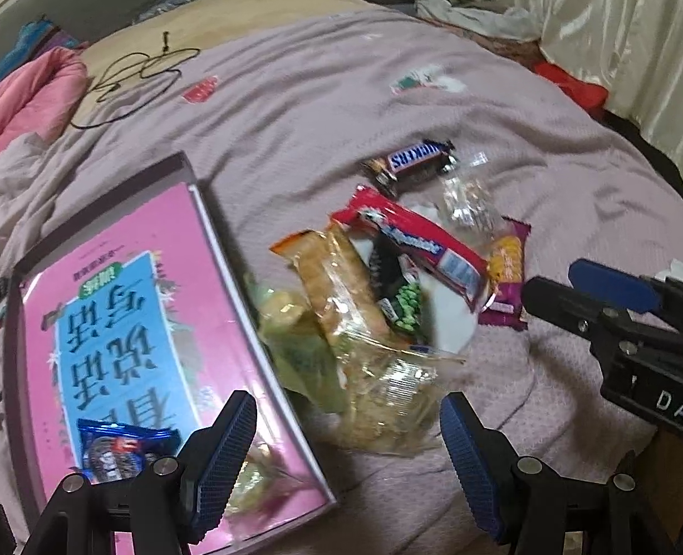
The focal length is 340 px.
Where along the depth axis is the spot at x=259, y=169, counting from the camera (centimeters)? About 29.0 centimeters.
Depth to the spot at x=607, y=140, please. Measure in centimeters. It's about 28.6 centimeters away.
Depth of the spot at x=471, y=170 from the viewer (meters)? The spot at x=471, y=170 sits about 0.269 meters away.
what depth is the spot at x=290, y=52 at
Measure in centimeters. The spot at x=290, y=52 sits about 44.0 centimeters away.
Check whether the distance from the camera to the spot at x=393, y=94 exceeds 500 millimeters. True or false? false
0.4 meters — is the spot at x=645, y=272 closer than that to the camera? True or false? true
